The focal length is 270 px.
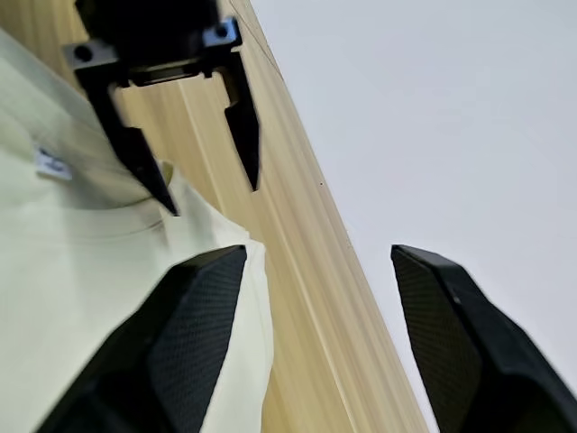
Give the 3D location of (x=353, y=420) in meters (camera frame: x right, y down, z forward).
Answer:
(0.079, 0.243, 0.352)

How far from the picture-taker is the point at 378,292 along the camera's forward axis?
0.60 m

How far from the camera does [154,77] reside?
0.16m

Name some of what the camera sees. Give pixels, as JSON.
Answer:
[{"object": "small white label", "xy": [50, 162]}]

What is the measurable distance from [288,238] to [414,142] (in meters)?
0.39

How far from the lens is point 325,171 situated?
0.65m

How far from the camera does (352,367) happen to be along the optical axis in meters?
0.40

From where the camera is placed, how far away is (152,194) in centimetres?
17.1

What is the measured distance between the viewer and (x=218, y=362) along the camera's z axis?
78 mm

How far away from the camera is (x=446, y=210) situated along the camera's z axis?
56.6 cm

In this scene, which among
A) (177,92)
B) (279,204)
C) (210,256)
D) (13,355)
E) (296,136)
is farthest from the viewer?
(296,136)

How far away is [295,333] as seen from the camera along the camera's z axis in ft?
1.09

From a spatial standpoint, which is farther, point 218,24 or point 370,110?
point 370,110

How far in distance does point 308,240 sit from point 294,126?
0.29m

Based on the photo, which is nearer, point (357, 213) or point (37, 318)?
point (37, 318)

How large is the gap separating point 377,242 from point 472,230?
0.18 meters

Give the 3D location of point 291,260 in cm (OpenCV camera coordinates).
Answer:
(-0.1, 4.1, 39.0)

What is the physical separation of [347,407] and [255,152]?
34.0cm
